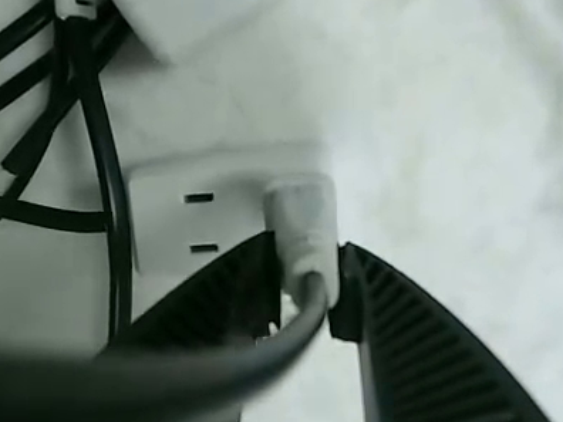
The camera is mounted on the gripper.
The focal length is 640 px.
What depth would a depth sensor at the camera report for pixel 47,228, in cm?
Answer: 17.2 cm.
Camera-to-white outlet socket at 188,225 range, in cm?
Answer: 16.7 cm.
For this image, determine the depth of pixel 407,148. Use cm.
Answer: 16.2 cm.
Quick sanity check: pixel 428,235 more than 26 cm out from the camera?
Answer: No.
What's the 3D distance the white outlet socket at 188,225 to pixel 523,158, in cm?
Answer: 8.8 cm.
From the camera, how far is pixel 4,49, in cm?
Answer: 16.6 cm.
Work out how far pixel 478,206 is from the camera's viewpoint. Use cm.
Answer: 16.2 cm.
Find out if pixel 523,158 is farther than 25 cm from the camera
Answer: No.
